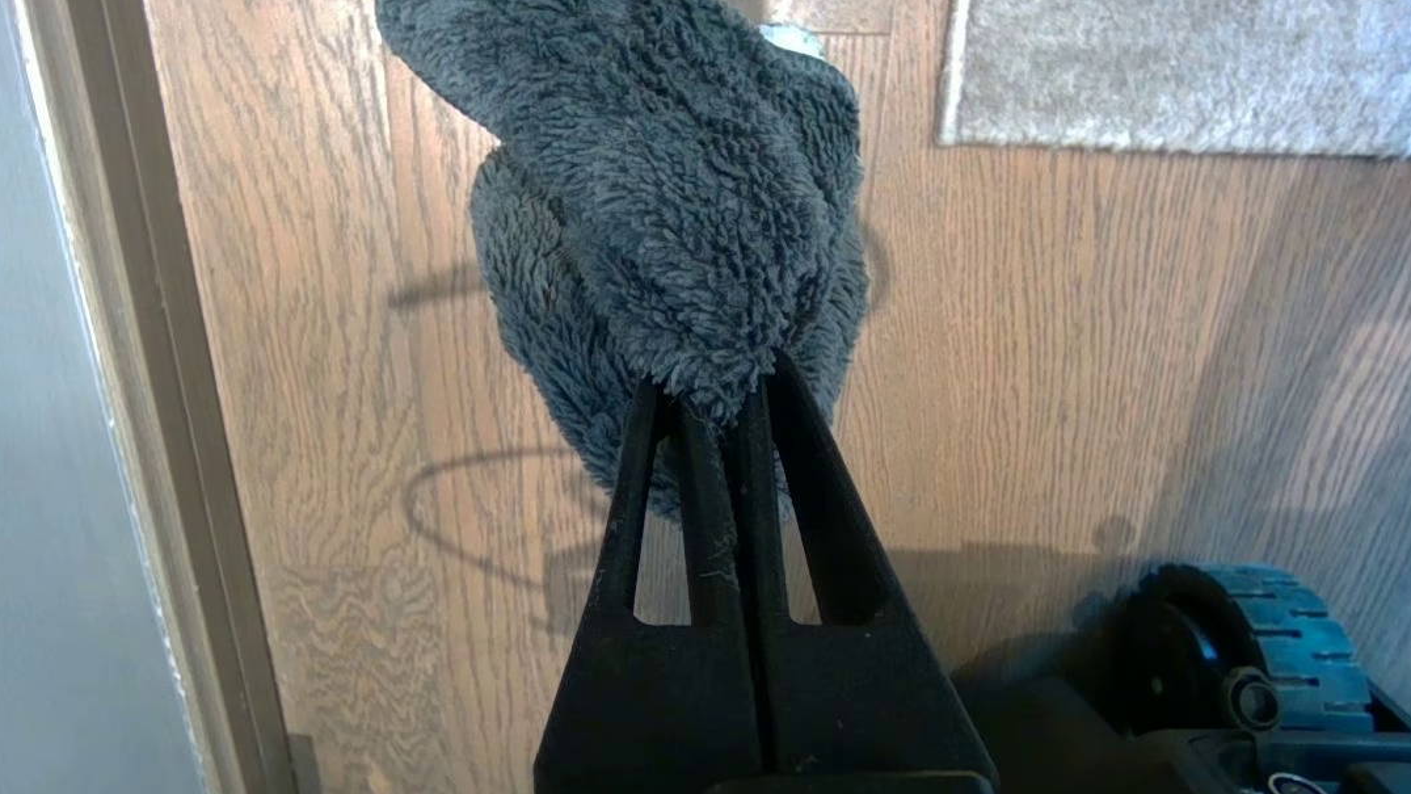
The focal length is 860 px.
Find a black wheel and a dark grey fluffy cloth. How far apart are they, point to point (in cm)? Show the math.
Black wheel: pixel (1224, 624), depth: about 45.8 cm
Dark grey fluffy cloth: pixel (670, 177), depth: about 11.5 cm
Offset in the image plane: about 34.0 cm
Depth offset = 45.8 - 11.5 = 34.3 cm
Distance = sqrt(offset in the image plane^2 + depth offset^2) = sqrt(34.0^2 + 34.3^2) = 48.3 cm
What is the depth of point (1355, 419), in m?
0.505
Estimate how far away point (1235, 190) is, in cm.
45.4
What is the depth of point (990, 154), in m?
0.446
